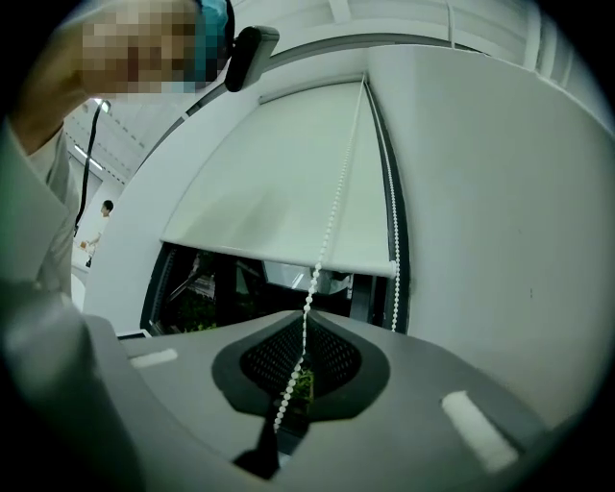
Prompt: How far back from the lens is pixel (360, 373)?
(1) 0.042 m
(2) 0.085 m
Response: (1)

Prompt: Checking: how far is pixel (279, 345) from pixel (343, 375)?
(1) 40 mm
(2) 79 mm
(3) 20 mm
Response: (1)

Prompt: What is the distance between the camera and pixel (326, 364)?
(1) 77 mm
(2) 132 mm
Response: (1)

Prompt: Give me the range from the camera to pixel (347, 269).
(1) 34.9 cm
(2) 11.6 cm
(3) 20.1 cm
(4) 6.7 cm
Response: (2)

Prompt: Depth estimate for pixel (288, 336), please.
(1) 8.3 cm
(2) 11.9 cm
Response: (1)

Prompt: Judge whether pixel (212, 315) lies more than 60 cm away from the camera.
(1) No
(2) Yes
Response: (2)

